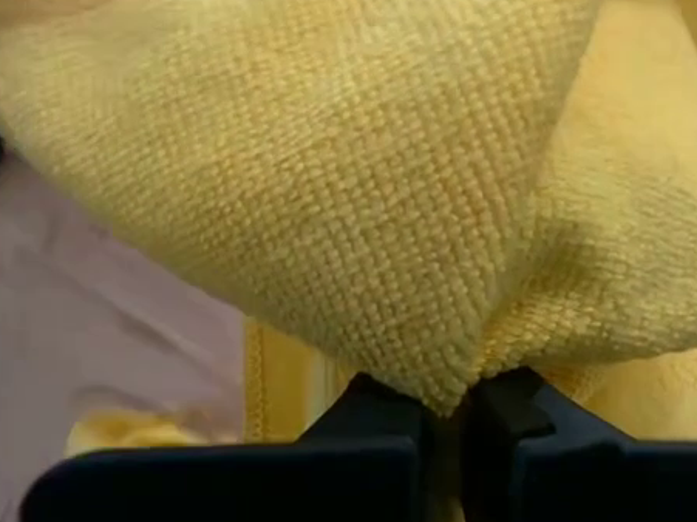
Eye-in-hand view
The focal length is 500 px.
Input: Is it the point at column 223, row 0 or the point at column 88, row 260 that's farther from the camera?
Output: point at column 88, row 260
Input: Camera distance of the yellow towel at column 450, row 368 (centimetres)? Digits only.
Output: 7.5
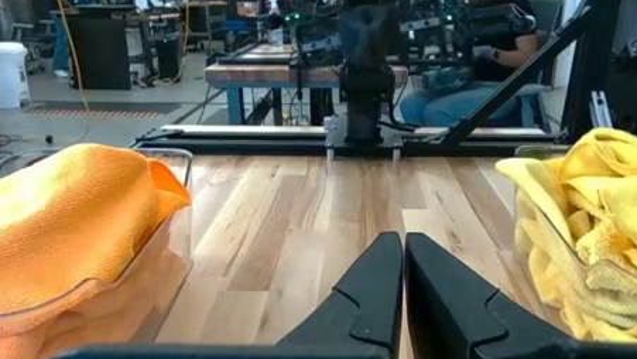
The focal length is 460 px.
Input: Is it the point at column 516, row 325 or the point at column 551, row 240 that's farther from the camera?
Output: point at column 551, row 240
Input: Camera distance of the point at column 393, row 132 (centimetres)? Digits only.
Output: 77.2
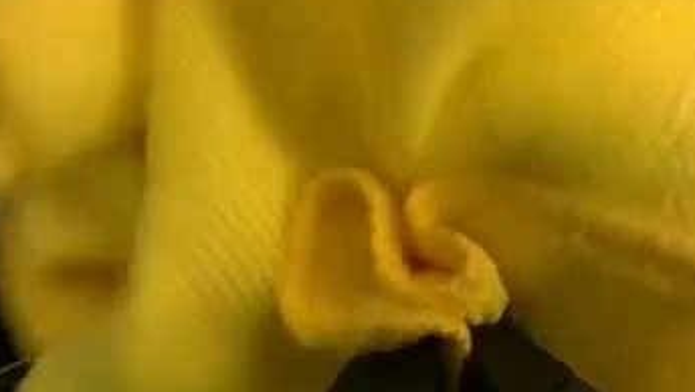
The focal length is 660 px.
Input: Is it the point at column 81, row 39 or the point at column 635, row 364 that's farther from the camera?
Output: point at column 81, row 39
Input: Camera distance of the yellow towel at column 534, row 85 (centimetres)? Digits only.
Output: 8.6
